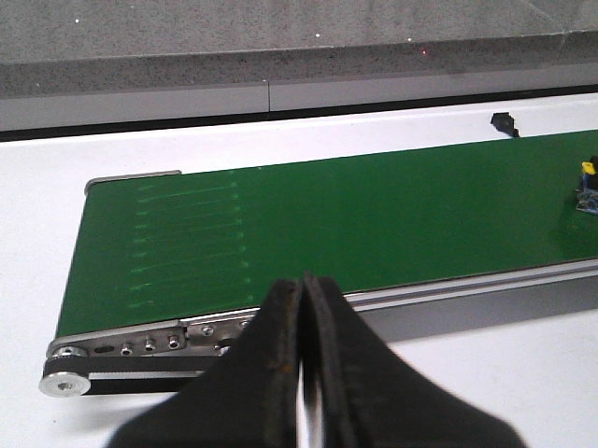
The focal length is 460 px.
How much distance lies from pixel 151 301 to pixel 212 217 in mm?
85

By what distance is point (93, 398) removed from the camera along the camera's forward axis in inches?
12.82

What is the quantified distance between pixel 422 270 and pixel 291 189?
12.9 cm

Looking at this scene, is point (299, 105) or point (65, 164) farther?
point (299, 105)

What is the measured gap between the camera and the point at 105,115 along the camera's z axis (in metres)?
0.559

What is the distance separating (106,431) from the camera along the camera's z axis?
310 mm

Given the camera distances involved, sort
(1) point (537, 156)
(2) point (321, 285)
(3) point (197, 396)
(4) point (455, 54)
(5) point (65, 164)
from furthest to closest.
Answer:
(4) point (455, 54), (5) point (65, 164), (1) point (537, 156), (2) point (321, 285), (3) point (197, 396)

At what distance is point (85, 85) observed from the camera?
1.711ft

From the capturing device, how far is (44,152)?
0.534 m

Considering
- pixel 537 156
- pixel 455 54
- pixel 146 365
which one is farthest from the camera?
pixel 455 54

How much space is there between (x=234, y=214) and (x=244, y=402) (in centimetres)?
30.7

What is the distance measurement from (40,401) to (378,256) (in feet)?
0.853

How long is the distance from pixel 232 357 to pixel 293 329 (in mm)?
16

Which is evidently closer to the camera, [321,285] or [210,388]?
[210,388]

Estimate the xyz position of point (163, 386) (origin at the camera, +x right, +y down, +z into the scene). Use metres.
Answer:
(-0.090, 0.122, 0.305)

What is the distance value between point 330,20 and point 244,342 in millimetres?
571

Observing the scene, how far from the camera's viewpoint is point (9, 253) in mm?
420

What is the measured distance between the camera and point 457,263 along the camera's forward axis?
13.10 inches

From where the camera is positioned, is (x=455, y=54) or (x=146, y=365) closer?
(x=146, y=365)

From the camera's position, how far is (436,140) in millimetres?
564

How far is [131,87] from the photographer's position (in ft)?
1.748

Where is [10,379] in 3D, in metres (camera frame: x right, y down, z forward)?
(-0.210, 0.128, 0.334)

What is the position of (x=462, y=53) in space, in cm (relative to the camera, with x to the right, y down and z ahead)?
(19.9, -18.3, 56.5)
